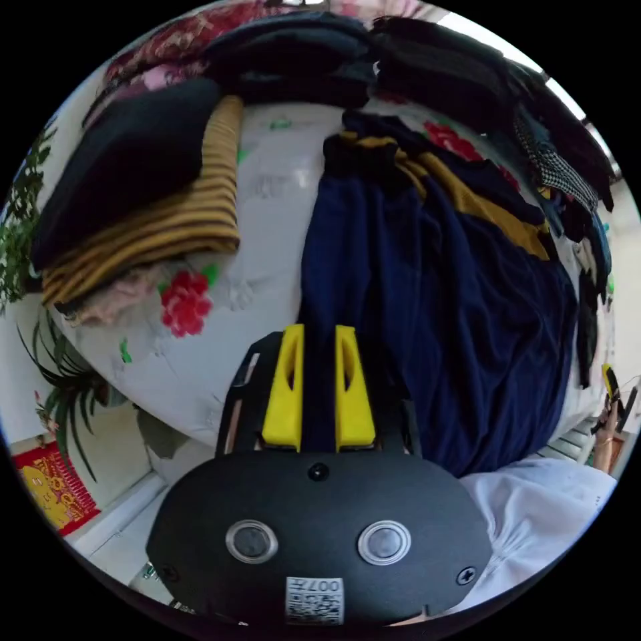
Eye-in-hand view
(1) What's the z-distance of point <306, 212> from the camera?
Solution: Around 18.2 cm
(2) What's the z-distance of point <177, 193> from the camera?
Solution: Around 11.8 cm
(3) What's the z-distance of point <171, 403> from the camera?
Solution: Around 16.7 cm
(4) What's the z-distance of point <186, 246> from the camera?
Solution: Around 13.5 cm
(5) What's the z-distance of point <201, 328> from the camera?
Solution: Around 17.5 cm
